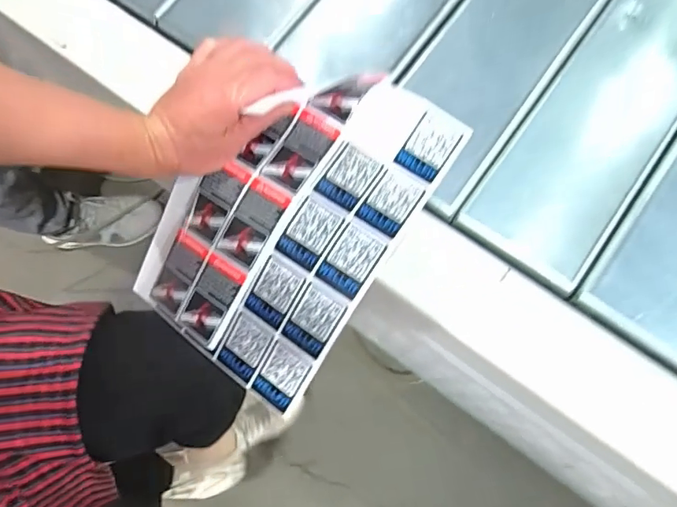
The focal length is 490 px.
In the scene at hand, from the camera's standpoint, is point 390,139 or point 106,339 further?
point 106,339

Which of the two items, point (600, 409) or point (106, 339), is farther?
point (106, 339)

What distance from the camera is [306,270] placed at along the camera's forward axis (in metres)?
0.359

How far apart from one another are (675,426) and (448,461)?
2.707ft

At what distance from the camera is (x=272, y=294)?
1.211 feet

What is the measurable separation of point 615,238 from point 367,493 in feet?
2.962

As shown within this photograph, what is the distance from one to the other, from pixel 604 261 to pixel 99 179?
1.152m

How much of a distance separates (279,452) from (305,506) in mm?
165

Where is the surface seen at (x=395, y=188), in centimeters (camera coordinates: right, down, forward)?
(4.3, -4.9, 36.7)

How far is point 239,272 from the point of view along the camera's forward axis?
37.1 cm

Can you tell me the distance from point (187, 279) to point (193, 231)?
3.8 centimetres

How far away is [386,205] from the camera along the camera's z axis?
0.364 metres

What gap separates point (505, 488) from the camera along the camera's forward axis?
1.034 meters

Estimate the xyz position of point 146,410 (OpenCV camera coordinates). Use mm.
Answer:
(-204, 167, 520)

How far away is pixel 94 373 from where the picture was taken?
1.625ft

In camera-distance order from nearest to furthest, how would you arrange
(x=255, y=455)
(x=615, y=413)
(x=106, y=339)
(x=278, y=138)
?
1. (x=615, y=413)
2. (x=278, y=138)
3. (x=106, y=339)
4. (x=255, y=455)

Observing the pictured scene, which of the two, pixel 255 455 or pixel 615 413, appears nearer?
pixel 615 413

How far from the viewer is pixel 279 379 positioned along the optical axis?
1.227ft

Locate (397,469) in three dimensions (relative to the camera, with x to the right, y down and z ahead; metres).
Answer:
(0.130, 0.478, 1.082)

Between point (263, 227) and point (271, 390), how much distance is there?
126mm

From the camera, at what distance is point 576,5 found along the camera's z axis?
1.321 feet

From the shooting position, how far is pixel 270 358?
1.235 feet

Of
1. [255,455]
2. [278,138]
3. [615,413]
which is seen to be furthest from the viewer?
[255,455]
